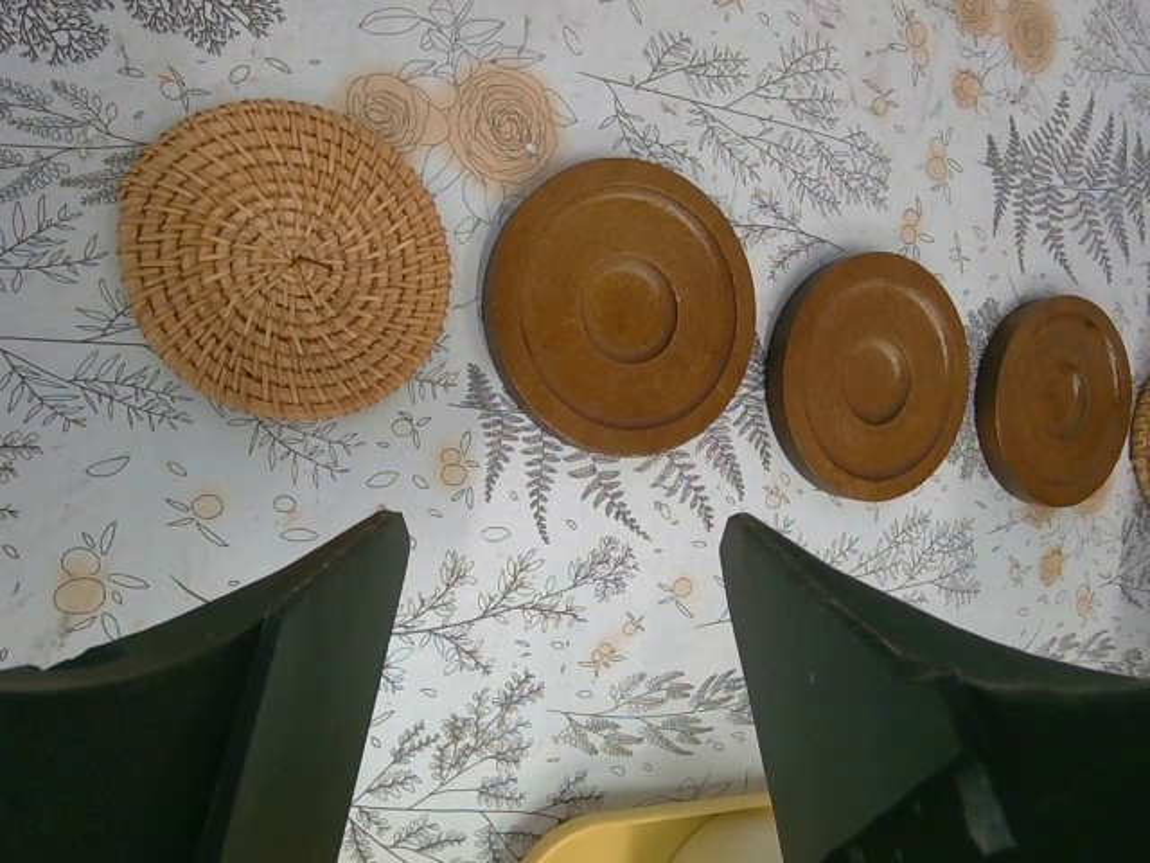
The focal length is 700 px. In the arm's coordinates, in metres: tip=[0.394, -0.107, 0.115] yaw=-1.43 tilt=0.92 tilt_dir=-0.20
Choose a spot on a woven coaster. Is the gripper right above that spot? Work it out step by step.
Woven coaster: at (284, 261)
Going straight down, the gripper lands at: (446, 486)
Error right in the picture ≈ -0.052 m
Error up in the picture ≈ 0.072 m
Picture right, in the arm's axes = (cos(yaw), sin(yaw)) = (cos(-1.43), sin(-1.43)) = (0.140, -0.990)
Picture up, in the arm's axes = (-sin(yaw), cos(yaw)) = (0.990, 0.140)
Move = error right × picture right + error up × picture up = -0.052 × (0.140, -0.990) + 0.072 × (0.990, 0.140) = (0.064, 0.062) m
New position = tip + move = (0.394, -0.107) + (0.064, 0.062) = (0.458, -0.045) m
Length of the move = √(0.064² + 0.062²) = 0.089 m
Lined up (within 0.02 m)? 0.089 ≥ 0.02, so no
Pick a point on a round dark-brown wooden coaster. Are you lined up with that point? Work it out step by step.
Round dark-brown wooden coaster: at (620, 292)
Going straight down, the gripper lands at: (446, 486)
Error right in the picture ≈ 0.064 m
Error up in the picture ≈ 0.071 m
Picture right, in the arm's axes = (cos(yaw), sin(yaw)) = (cos(-1.43), sin(-1.43)) = (0.140, -0.990)
Picture up, in the arm's axes = (-sin(yaw), cos(yaw)) = (0.990, 0.140)
Move = error right × picture right + error up × picture up = 0.064 × (0.140, -0.990) + 0.071 × (0.990, 0.140) = (0.079, -0.053) m
New position = tip + move = (0.394, -0.107) + (0.079, -0.053) = (0.473, -0.160) m
Length of the move = √(0.079² + (-0.053)²) = 0.095 m
Lined up (within 0.02 m)? 0.095 ≥ 0.02, so no
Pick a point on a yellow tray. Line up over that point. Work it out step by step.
Yellow tray: at (653, 835)
Going straight down, the gripper lands at: (446, 486)
Error right in the picture ≈ 0.083 m
Error up in the picture ≈ -0.145 m
Picture right, in the arm's axes = (cos(yaw), sin(yaw)) = (cos(-1.43), sin(-1.43)) = (0.140, -0.990)
Picture up, in the arm's axes = (-sin(yaw), cos(yaw)) = (0.990, 0.140)
Move = error right × picture right + error up × picture up = 0.083 × (0.140, -0.990) + (-0.145) × (0.990, 0.140) = (-0.132, -0.102) m
New position = tip + move = (0.394, -0.107) + (-0.132, -0.102) = (0.262, -0.209) m
Length of the move = √((-0.132)² + (-0.102)²) = 0.167 m
Already lined up (within 0.02 m)? 0.167 ≥ 0.02, so no
